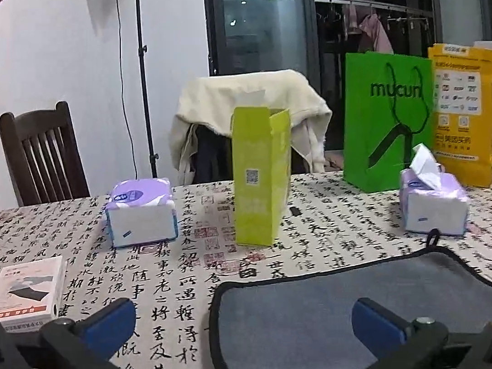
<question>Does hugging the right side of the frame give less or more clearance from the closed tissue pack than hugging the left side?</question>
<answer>More</answer>
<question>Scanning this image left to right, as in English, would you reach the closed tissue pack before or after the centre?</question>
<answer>Before</answer>
